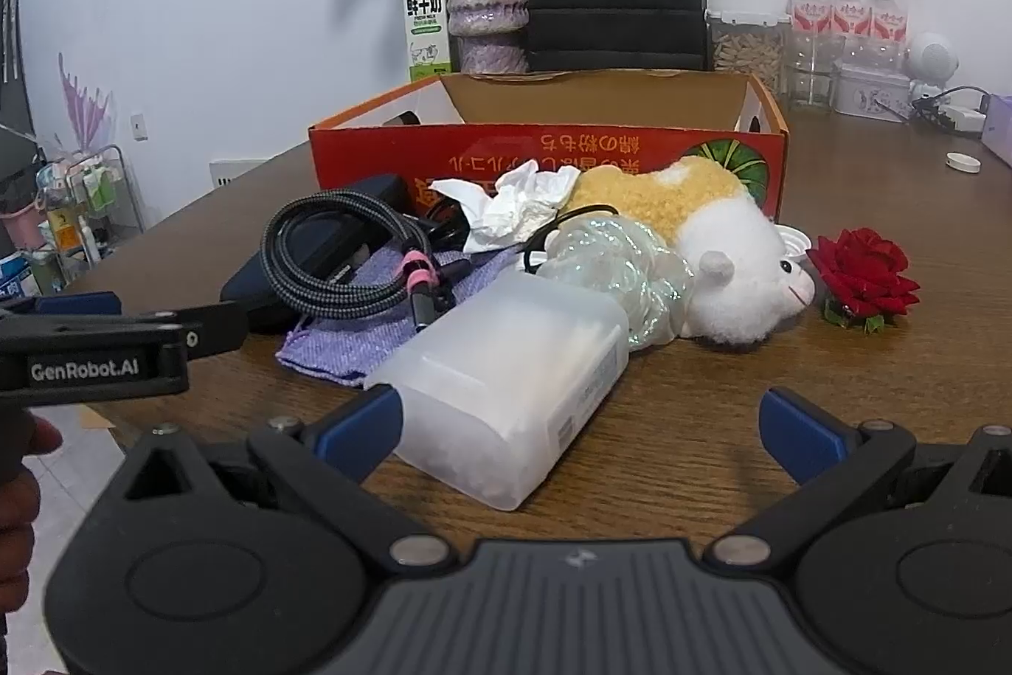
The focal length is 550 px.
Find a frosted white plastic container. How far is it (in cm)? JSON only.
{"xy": [501, 381], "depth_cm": 16.4}
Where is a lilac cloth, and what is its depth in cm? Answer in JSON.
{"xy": [342, 351], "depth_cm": 23.2}
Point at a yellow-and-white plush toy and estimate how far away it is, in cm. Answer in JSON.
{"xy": [702, 211], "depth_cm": 26.1}
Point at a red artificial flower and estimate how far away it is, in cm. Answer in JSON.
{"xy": [862, 264], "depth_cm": 24.9}
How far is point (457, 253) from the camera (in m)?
0.302
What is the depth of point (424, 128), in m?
0.340
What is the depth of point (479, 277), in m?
0.272
